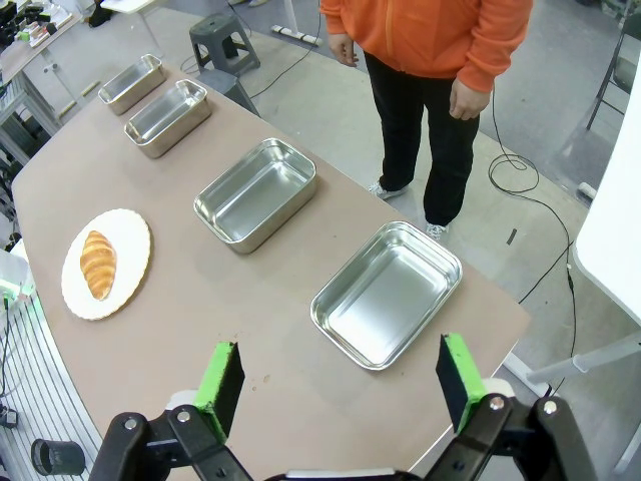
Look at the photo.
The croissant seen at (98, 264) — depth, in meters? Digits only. 0.551
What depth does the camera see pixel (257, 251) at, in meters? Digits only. 0.558
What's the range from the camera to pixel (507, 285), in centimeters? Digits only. 136.2
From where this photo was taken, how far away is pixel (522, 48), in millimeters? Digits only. 2050
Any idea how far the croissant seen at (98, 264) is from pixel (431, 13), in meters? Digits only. 0.780
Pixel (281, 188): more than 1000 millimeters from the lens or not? no
